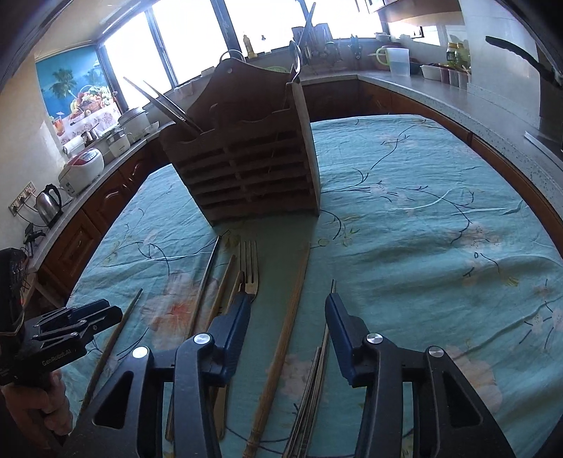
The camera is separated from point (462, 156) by 0.245 metres.
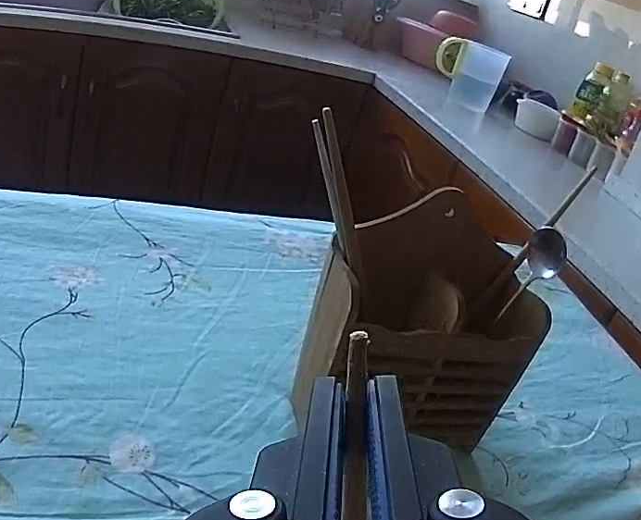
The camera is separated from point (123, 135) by 1.294 metres.
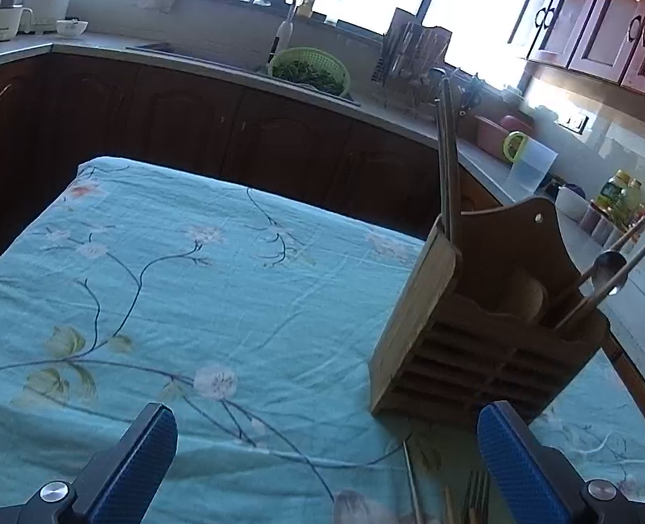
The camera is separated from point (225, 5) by 1.438 metres.
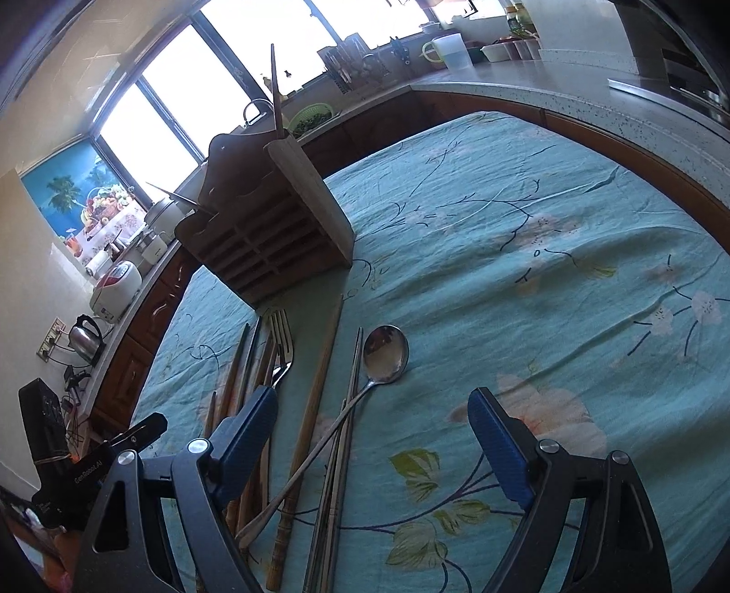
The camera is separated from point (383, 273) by 0.234 metres.
